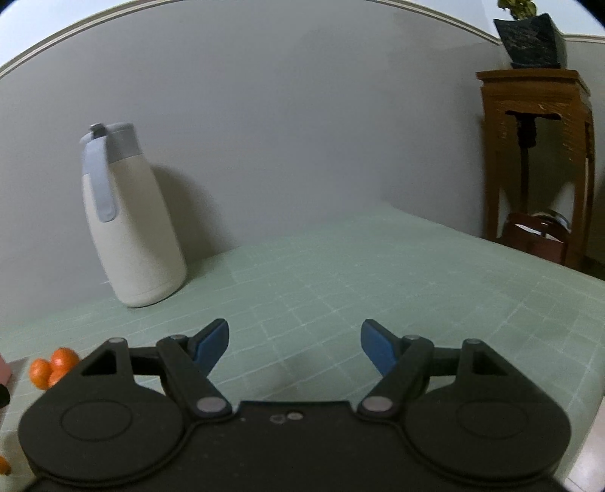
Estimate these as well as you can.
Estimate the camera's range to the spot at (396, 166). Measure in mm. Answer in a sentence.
The spot at (396, 166) has a depth from the camera of 603 millimeters.
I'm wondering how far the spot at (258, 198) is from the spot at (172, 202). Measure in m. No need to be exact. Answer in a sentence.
The estimated distance from the spot at (258, 198) to the spot at (172, 202) is 0.16 meters.
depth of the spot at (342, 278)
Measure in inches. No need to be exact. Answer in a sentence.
Along the camera's viewing axis, the spot at (342, 278) is 14 inches out.
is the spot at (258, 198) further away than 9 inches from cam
Yes.
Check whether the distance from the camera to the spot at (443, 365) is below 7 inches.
Yes.
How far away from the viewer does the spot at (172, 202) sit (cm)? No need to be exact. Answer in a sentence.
The distance between the lens and the spot at (172, 202) is 46 centimeters.
